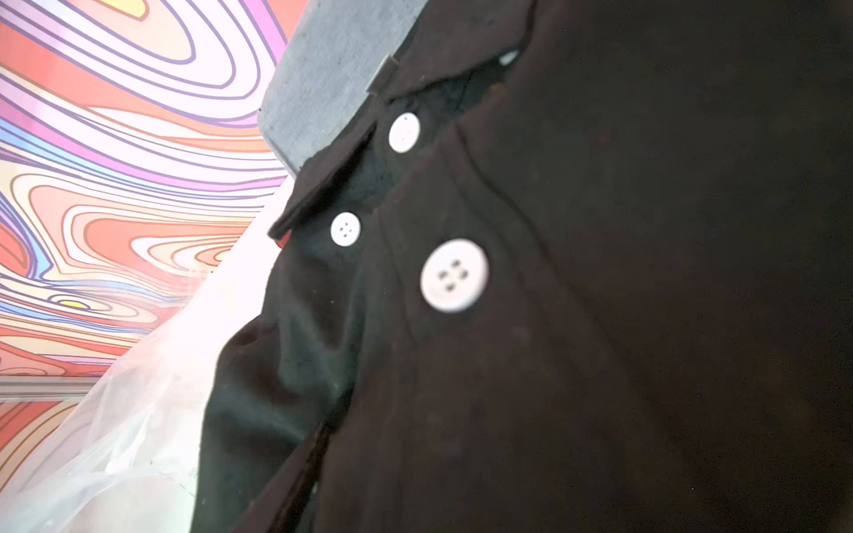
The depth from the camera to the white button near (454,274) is 61 millimetres.
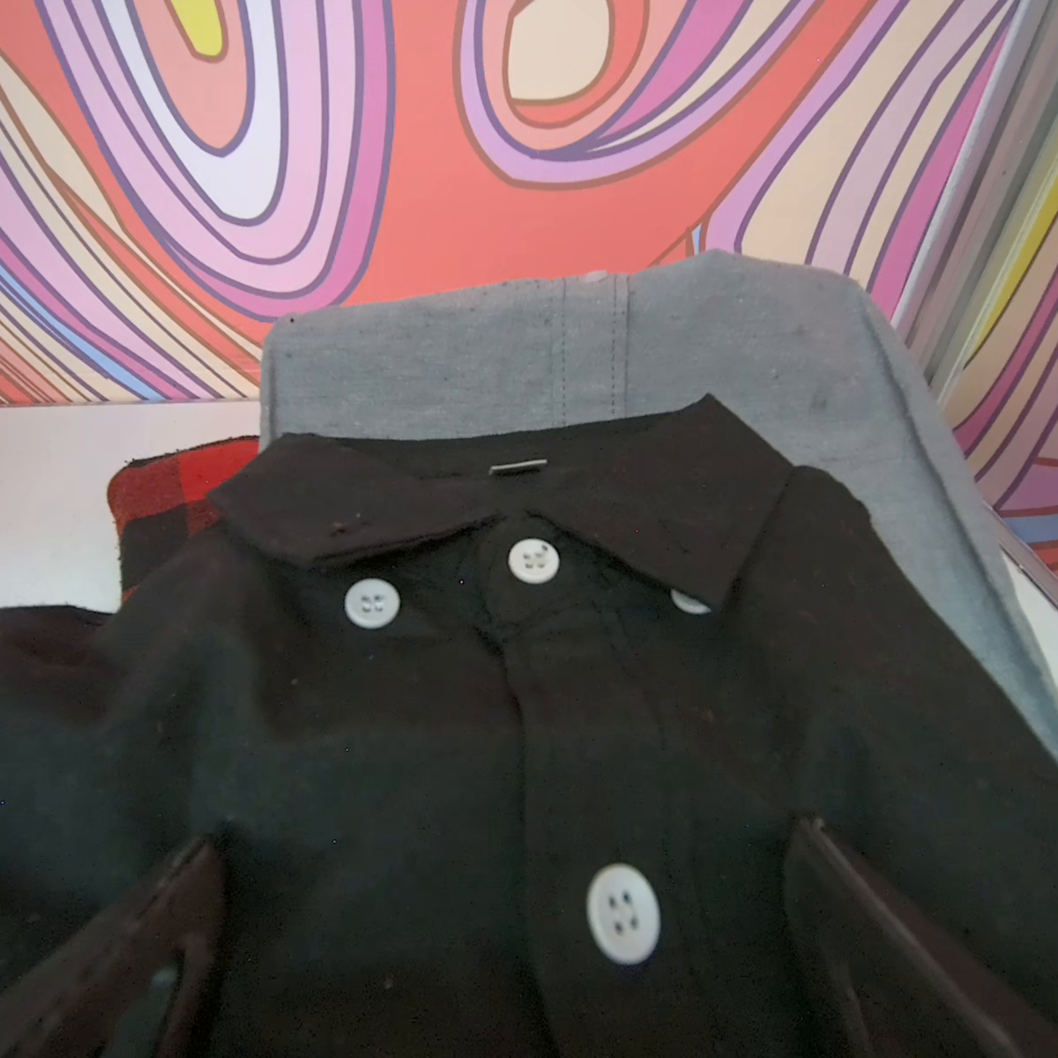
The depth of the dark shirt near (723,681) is 125 millimetres.
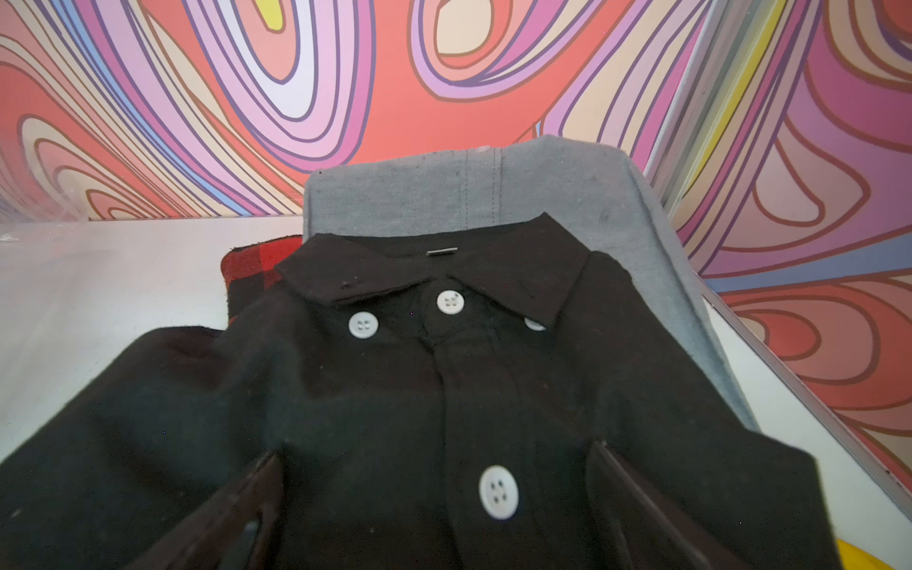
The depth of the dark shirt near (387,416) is 102 millimetres.
